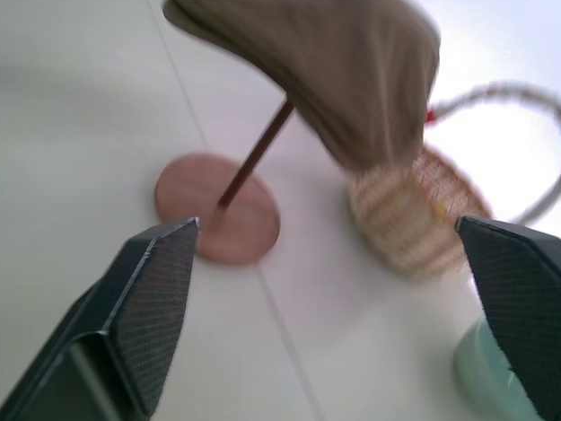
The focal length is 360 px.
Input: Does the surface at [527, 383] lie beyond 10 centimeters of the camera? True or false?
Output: false
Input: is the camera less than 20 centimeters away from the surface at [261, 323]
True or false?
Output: false
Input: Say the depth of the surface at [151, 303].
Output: I'd estimate 6.9 centimeters.
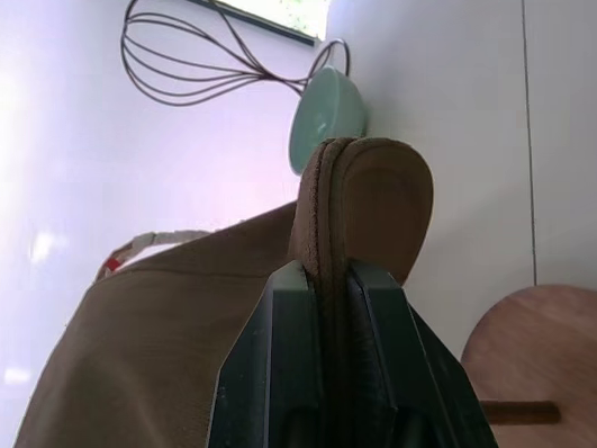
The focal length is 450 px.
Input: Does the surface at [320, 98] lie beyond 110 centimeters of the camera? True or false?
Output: false
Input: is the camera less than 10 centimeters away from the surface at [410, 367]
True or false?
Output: true
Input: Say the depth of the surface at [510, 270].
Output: I'd estimate 29.3 centimeters.
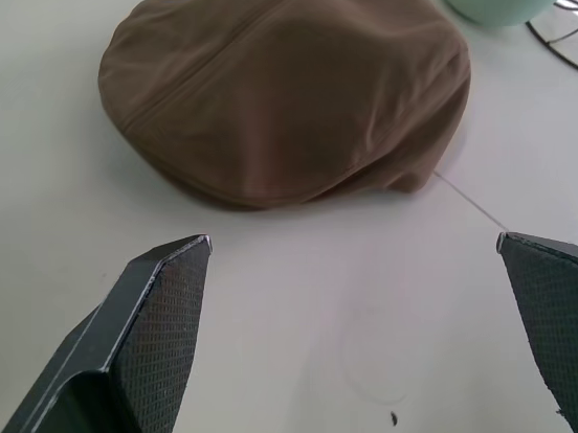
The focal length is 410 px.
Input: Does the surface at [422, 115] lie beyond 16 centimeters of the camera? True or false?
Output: true
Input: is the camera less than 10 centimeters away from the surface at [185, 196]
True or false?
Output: false
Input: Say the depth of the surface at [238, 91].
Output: I'd estimate 22.9 centimeters.
